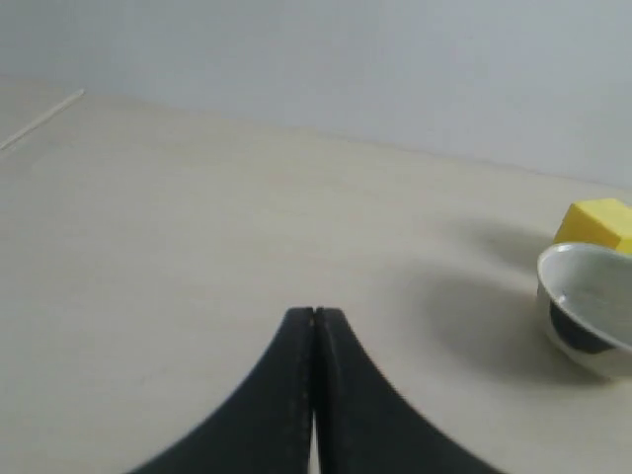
### Figure out whether point (440, 420) or point (206, 78) is nearer the camera.
Point (440, 420).

### closer to camera: point (304, 61) or the white bowl seen at (590, 308)?
The white bowl seen at (590, 308).

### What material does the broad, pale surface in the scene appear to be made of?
It appears to be made of wood or a wood-like laminate.

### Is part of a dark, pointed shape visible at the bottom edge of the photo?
Yes, a dark, pointed shape is visible at the bottom edge.

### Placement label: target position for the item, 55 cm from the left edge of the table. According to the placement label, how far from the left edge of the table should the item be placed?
55 cm

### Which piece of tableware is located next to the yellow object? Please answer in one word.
Bowl

